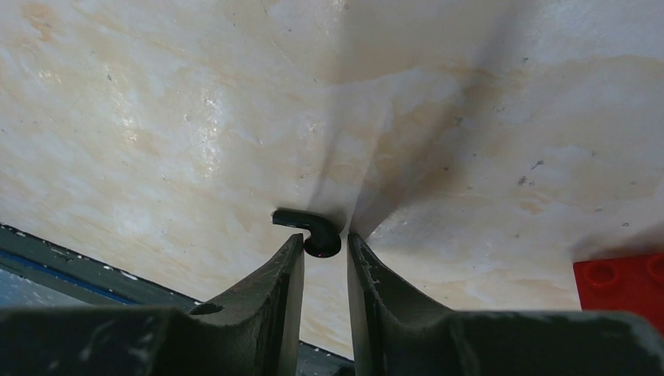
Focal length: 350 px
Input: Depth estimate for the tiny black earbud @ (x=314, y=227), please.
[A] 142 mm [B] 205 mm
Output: A
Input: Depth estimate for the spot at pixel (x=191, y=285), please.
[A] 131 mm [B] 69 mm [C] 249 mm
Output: C
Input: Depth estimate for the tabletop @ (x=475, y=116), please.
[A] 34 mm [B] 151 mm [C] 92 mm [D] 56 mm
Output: C
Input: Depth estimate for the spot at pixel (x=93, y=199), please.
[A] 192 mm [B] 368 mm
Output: A
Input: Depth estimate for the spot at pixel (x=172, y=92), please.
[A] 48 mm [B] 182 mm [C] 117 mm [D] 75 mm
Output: C
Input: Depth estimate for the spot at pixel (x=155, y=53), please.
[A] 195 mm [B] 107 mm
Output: B
